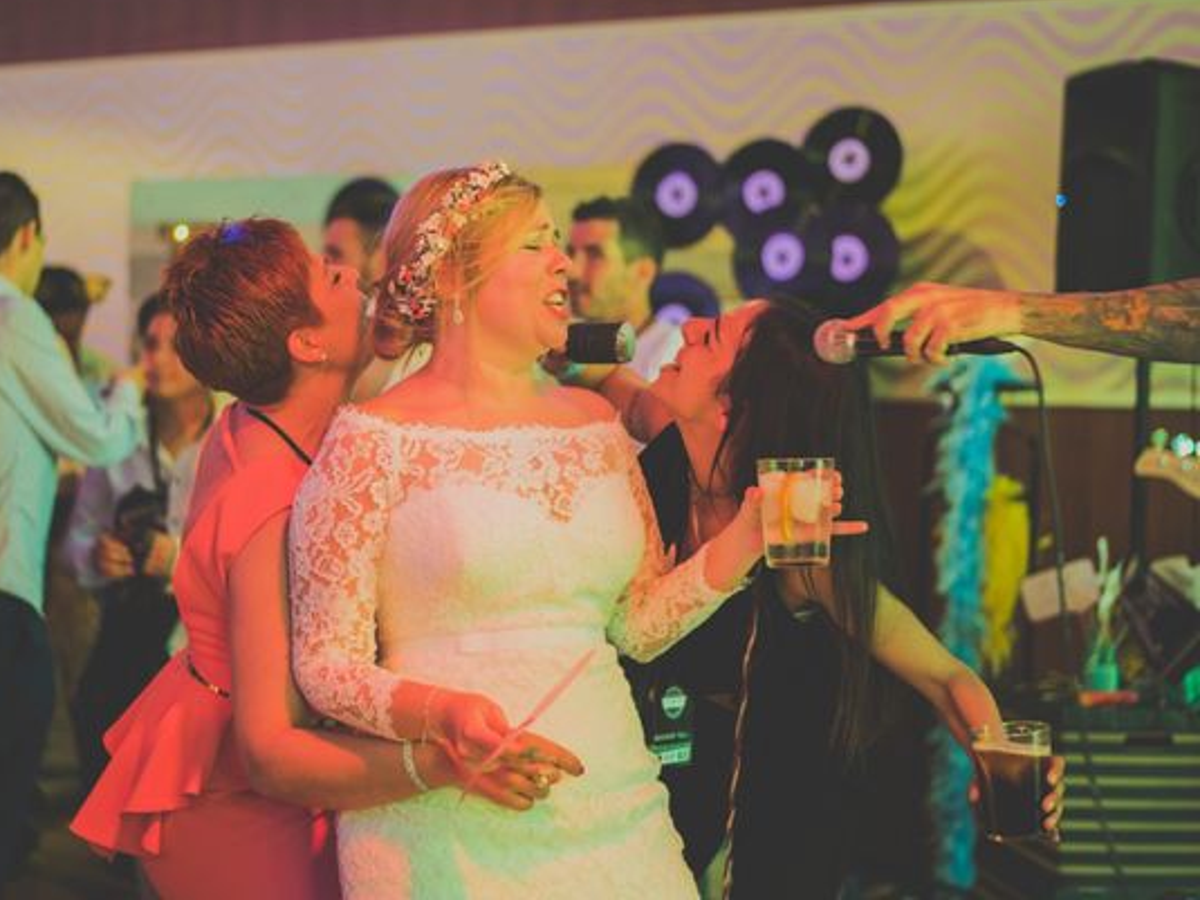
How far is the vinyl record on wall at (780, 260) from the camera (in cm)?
605.1
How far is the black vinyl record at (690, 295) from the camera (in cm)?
624.6
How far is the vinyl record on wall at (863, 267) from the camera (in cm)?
589.5
